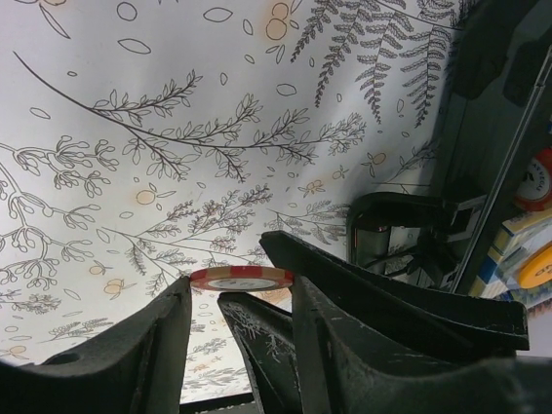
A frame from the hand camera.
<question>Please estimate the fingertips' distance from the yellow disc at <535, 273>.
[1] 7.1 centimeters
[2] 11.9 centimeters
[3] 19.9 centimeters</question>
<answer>[3]</answer>
